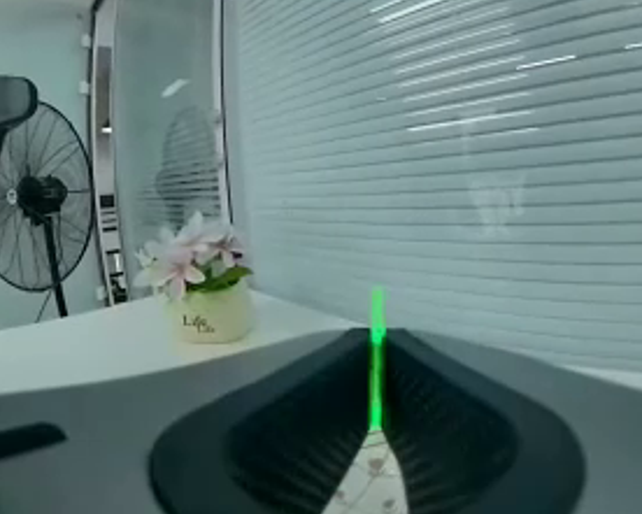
Prompt: Give me the range from the camera to the point at [426, 47]. Answer in mm.
Response: Estimated at 378 millimeters.

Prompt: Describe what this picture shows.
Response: A dark gripper with a bright green line at its center faces a white surface holding a small pot of pale pink flowers, with window blinds behind glass and a black fan in the background.

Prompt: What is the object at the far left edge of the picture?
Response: It is a black fan on a stand.

Prompt: Estimate the distance from the camera to the flower pot at [205, 287]. Answer in mm.
Response: 496 millimeters from the camera.

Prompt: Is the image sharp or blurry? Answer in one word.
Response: Blurry

